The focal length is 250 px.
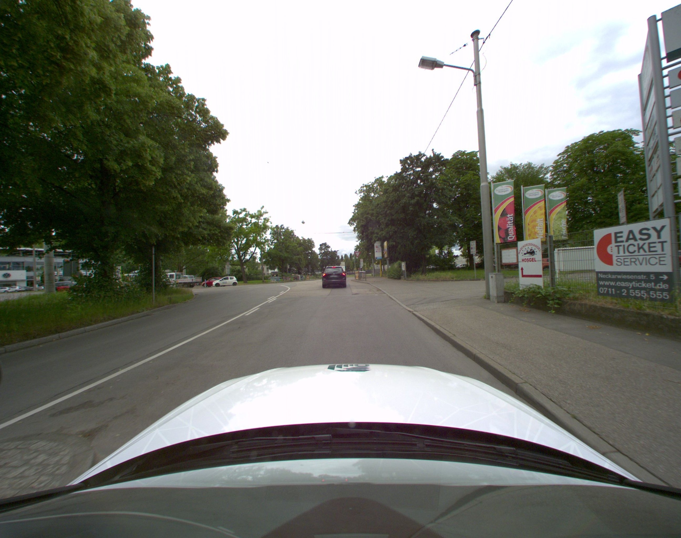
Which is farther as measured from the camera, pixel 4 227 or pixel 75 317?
pixel 4 227

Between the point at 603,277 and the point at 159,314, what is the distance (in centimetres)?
1447

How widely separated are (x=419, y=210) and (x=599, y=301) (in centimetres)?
1794

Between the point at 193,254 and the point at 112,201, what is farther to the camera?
the point at 193,254

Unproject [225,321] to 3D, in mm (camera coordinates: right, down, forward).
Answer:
(-3860, 1704, 8180)

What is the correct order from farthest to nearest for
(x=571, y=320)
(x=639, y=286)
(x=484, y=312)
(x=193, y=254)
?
1. (x=193, y=254)
2. (x=484, y=312)
3. (x=571, y=320)
4. (x=639, y=286)

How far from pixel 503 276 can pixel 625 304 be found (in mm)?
3549

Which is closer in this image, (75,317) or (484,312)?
(484,312)

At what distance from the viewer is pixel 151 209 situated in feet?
46.2

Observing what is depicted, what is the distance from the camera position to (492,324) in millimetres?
5558

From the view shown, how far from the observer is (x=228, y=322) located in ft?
26.0

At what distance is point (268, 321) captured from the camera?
7.66 meters

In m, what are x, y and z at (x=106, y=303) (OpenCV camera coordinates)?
(-9.45, 1.40, 10.07)

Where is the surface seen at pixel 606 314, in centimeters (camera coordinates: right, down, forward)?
(491, 86, 479)

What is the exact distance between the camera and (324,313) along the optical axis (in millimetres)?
8654

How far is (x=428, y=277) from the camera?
21.9 m

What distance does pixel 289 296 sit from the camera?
14.0 metres

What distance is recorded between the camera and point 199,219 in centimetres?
1698

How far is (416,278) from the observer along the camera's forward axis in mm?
21736

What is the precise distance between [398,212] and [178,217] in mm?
16989

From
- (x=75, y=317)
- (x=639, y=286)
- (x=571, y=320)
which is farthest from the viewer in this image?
(x=75, y=317)

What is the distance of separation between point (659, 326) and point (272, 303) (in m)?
11.3

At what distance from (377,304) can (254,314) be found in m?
4.65
